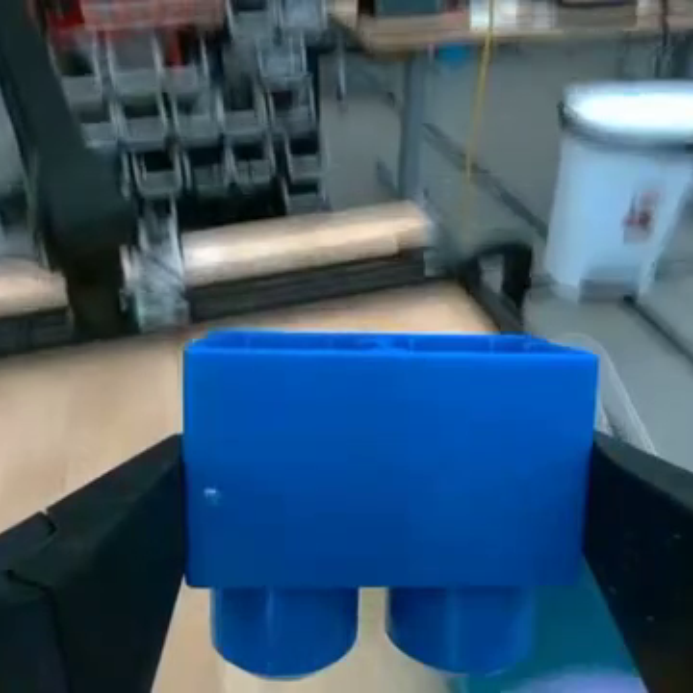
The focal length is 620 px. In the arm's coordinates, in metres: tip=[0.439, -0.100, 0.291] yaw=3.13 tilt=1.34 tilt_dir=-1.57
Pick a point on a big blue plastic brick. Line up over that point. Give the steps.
Big blue plastic brick: pixel (385, 449)
Spot straight below the gripper: (378, 455)
Gap right in the image ≈ -0.001 m
Gap up in the image ≈ -0.012 m
Image right, in the arm's axes = (cos(yaw), sin(yaw)) = (cos(3.13), sin(3.13)) = (-1.000, 0.012)
Image up, in the arm's axes = (-sin(yaw), cos(yaw)) = (-0.012, -1.000)
Move = gap right · image right + gap up · image up = -0.001 · (-1.000, 0.012) + (-0.012) · (-0.012, -1.000) = (0.001, 0.012) m
Target = tip + move = (0.439, -0.100) + (0.001, 0.012) = (0.440, -0.088) m
Distance to move = √(0.001² + 0.012²) = 0.012 m
Lined up before the move (within 0.02 m)? 0.012 < 0.02, so yes
